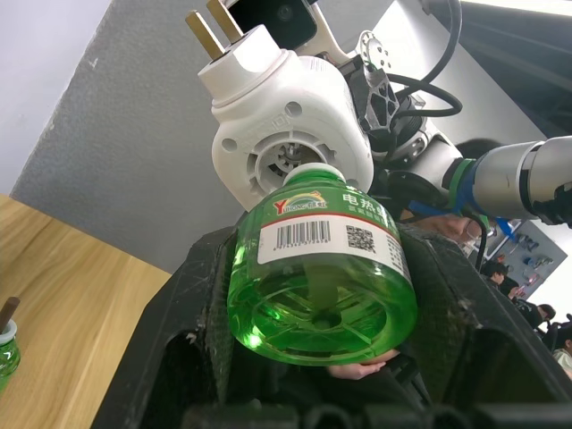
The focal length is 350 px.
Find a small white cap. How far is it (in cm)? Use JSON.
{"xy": [313, 165], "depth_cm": 10.3}
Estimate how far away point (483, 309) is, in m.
0.059
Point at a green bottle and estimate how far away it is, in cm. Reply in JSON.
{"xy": [320, 290], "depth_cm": 7.0}
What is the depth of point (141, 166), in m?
0.670
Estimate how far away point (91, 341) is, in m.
0.317
